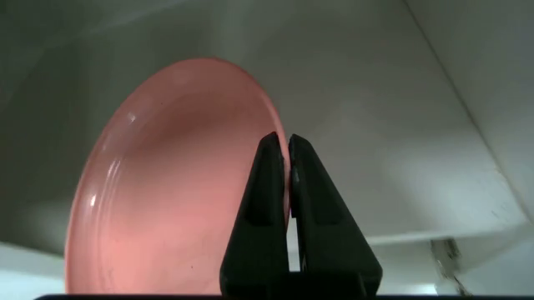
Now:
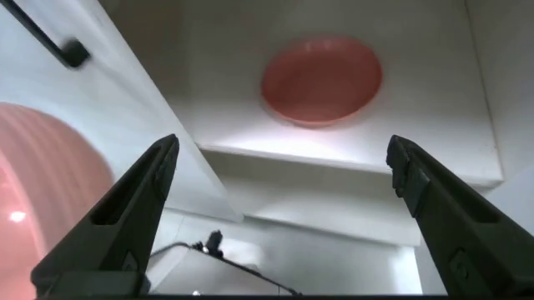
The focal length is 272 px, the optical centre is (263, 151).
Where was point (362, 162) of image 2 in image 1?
hidden
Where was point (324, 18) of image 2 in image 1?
[235, 50]
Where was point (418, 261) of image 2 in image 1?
out of view
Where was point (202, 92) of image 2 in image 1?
hidden
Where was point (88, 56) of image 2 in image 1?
out of view
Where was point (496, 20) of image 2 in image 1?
out of view
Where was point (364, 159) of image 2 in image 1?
hidden
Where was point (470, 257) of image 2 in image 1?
on the gripper
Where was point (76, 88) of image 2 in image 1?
out of view
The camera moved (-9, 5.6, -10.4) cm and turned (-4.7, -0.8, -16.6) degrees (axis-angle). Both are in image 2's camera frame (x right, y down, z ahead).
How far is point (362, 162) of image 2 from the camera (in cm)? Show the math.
Match in image 1: hidden, so can't triangulate
Estimated depth ≈ 31.1 cm
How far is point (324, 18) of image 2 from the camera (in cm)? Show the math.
Match in image 1: (235, 50)
Lens distortion: small
Corrected for the turn = (235, 50) rotated by (4.7, 0.8, 16.6) degrees = (272, 21)
Parallax in x = 272 - 324 = -52 px
Pixels from centre = 272 - 263 = 9 px
Depth = (focal length · move right - pixels from centre · move ahead) / parallax = (272 · (-9) - 9 · (-10.4)) / (-52) = (-2448 - (-93.6)) / (-52) = -2354.4 / (-52) = 45.3 cm
